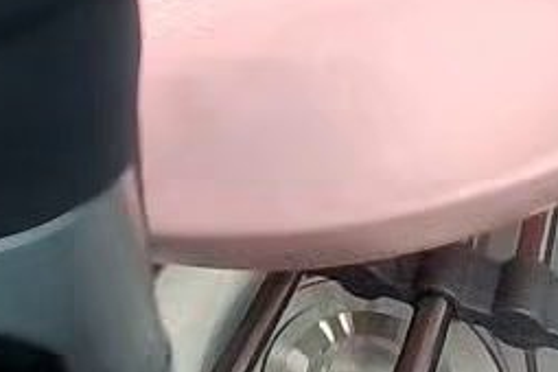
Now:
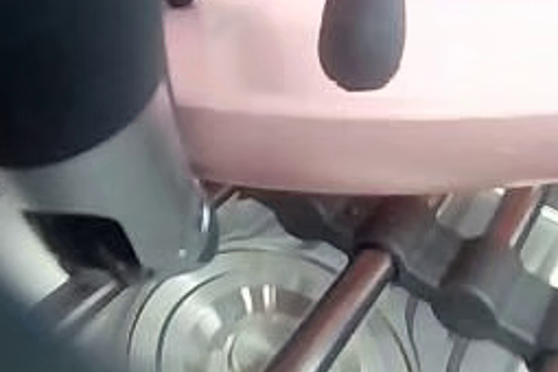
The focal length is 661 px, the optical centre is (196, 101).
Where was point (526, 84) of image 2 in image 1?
[474, 98]
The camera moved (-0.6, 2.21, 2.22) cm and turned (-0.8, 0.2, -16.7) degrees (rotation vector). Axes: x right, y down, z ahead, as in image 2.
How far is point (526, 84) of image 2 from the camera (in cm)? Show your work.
In image 1: (474, 98)
Lens distortion: small
With the camera's turn undone = (474, 98) rotated by (0.8, -0.2, 16.7) degrees = (462, 168)
Parallax in y = 168 − 84 = 84 px
Pixels from centre = 168 − 101 = 67 px
Depth = (focal length × move down − pixels from centre × move ahead) ÷ parallax = (661 × 2.21 − 67 × 2.22) ÷ 84 = (1460.81 − 148.74) ÷ 84 = 1312.07 ÷ 84 = 15.6 cm
